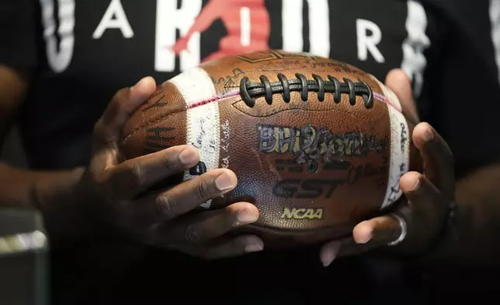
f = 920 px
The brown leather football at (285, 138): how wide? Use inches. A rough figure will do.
In reality, the brown leather football at (285, 138) is 7 inches wide.
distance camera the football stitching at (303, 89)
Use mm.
The estimated depth of the football stitching at (303, 89) from the camera is 808 millimeters.
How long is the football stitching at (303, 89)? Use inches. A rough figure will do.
At full length, the football stitching at (303, 89) measures close to 5 inches.
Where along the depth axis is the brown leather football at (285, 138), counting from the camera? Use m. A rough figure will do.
The z-distance from the camera to the brown leather football at (285, 138) is 0.79 meters.
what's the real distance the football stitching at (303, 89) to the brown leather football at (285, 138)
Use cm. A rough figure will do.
The actual distance between the football stitching at (303, 89) and the brown leather football at (285, 138) is close to 5 centimeters.
